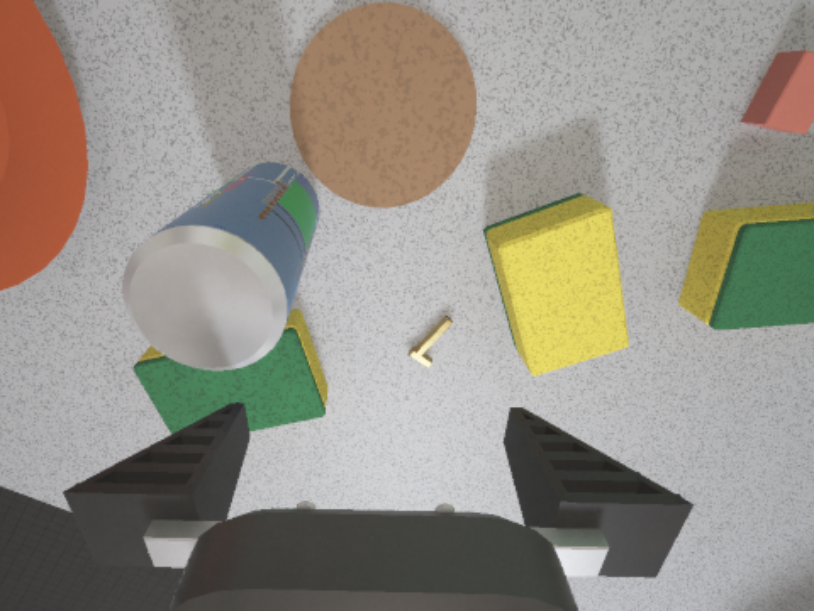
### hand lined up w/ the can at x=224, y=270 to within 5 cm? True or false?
False

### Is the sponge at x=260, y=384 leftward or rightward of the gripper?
The sponge at x=260, y=384? left.

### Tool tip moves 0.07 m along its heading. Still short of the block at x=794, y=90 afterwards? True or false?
True

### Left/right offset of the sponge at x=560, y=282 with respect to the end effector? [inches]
Close to 4.1 in right.

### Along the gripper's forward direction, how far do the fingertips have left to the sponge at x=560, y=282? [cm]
Approx. 10.5 cm.

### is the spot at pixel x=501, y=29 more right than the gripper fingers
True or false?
True

